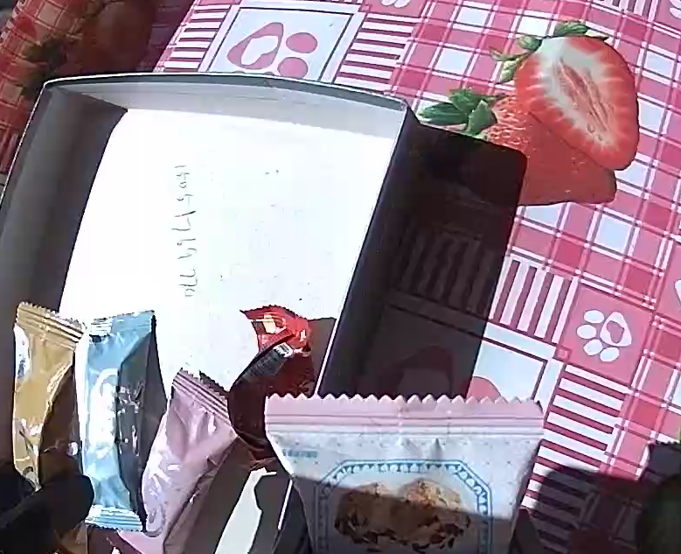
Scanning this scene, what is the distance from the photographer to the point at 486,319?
21.7cm

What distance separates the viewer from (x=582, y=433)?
0.195 metres

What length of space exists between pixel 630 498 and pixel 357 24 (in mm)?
277

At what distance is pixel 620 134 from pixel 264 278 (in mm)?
173

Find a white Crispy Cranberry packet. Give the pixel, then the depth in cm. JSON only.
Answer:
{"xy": [408, 487], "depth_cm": 8.9}

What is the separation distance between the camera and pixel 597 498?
188 mm

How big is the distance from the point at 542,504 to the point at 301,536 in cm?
14.6

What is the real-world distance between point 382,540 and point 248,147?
211mm

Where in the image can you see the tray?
(228, 89)

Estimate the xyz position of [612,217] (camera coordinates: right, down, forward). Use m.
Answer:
(0.113, -0.029, 0.207)

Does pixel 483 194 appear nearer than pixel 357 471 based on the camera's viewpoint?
No

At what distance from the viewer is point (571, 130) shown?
0.722 ft

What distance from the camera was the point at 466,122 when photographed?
0.239 metres

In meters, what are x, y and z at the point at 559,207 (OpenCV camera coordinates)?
(0.092, -0.032, 0.215)

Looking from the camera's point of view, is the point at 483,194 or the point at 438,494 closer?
the point at 438,494

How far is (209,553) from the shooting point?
0.816 feet

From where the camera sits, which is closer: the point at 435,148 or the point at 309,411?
the point at 309,411

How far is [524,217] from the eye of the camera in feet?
0.720

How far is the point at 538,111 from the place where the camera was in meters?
0.227

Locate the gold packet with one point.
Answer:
(41,374)
